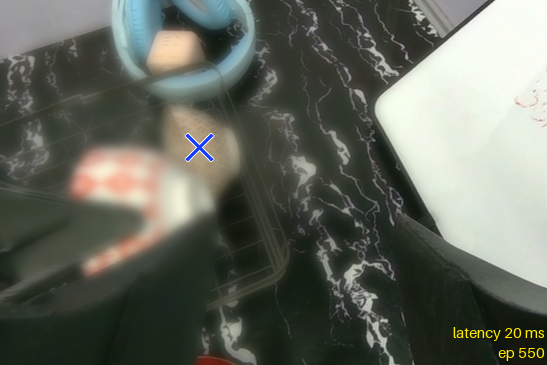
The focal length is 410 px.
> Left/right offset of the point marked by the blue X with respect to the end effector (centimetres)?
left by 10 centimeters
